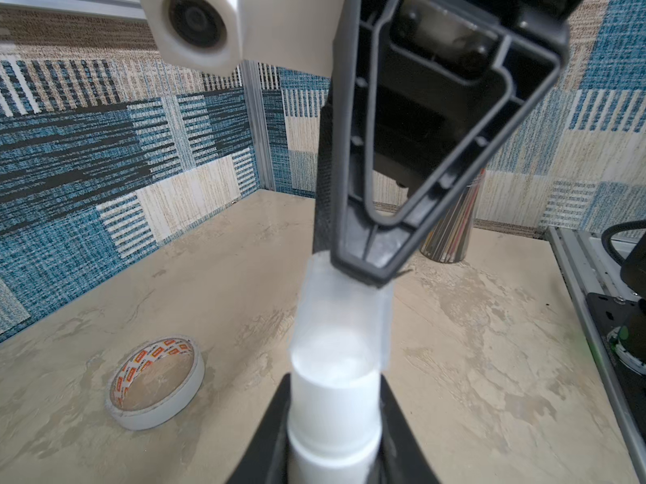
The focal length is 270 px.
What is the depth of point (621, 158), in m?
0.478
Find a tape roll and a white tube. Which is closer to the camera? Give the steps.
Tape roll: at (136, 419), depth ≈ 26.3 cm
White tube: at (324, 444), depth ≈ 6.1 cm
Depths: 6.1 < 26.3
Answer: white tube
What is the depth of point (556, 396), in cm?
28.8
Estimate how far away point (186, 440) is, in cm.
26.3
